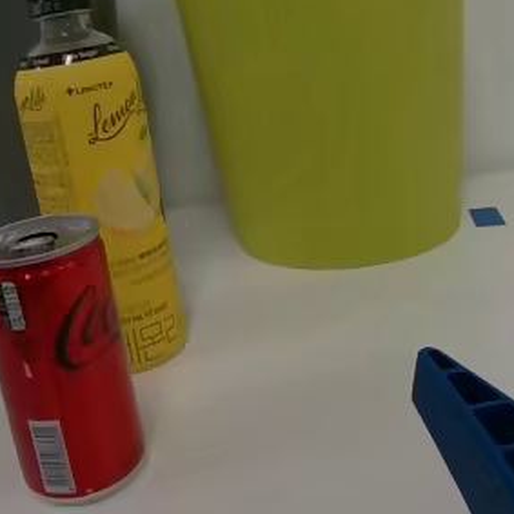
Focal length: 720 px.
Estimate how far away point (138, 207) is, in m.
0.354
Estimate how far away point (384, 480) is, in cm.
26.1
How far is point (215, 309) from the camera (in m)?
0.427
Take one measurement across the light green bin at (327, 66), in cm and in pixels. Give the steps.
Actual size ≈ 16.7 cm
Opposite edges: (203, 99), (463, 54)
Size in pixels = √((463 − 203)² + (99 − 54)²) = 264 px
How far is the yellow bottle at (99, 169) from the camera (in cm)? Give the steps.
Actual size ≈ 6.1 cm
Opposite edges: (34, 183), (153, 158)
Size in pixels = √((153 − 34)² + (183 − 158)²) = 122 px
Depth = focal length × actual size ÷ size in pixels = 720 × 6.1 ÷ 122 = 36.0 cm
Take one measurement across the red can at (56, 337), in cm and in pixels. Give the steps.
Actual size ≈ 11.1 cm
Opposite edges: (26, 220), (97, 494)
Size in pixels = √((97 − 26)² + (494 − 220)²) = 283 px
